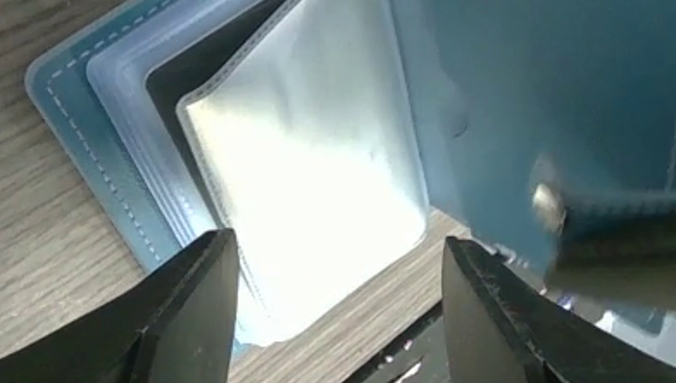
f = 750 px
At which pixel can you see the card holder, and how far away, in cm?
<550, 31>, 14.0 cm
I want to know how far the surface at <233, 26> is from the surface at <149, 223>. (in cm)
4.8 cm.
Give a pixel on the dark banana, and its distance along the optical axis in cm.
This photo doesn't show any dark banana.
So how far away from us is the surface at <50, 69> in this picture, in cm?
13.6 cm.
